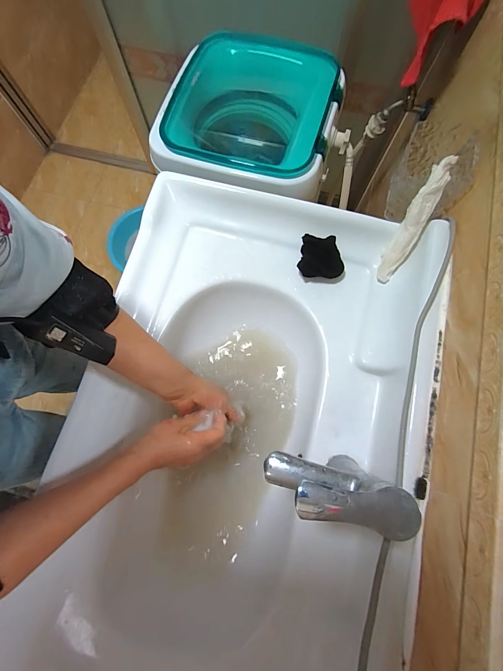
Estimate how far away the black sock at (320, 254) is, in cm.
49.5
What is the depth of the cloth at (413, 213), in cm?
45.6
